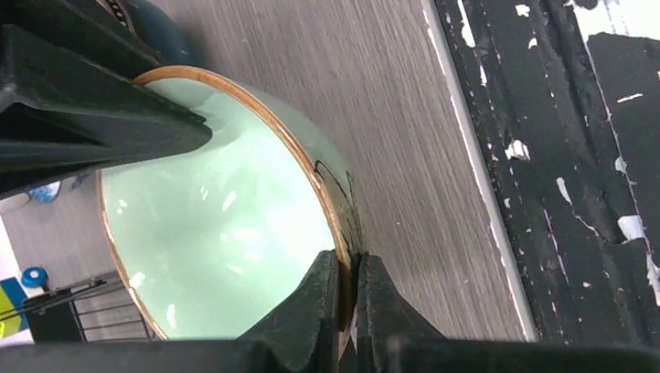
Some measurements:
Prompt: Work out how far the surface at 130,51 is from the camera's viewpoint.
[A] 94 millimeters [B] 55 millimeters [C] 32 millimeters [D] 163 millimeters
Response: D

Prompt: how far away is the surface at 630,11 from the camera in this shot
[A] 94 millimeters [B] 136 millimeters [C] 282 millimeters [D] 196 millimeters
Response: D

Prompt: Depth reading at the surface at 43,55?
[A] 124 millimeters [B] 34 millimeters [C] 65 millimeters [D] 237 millimeters
Response: A

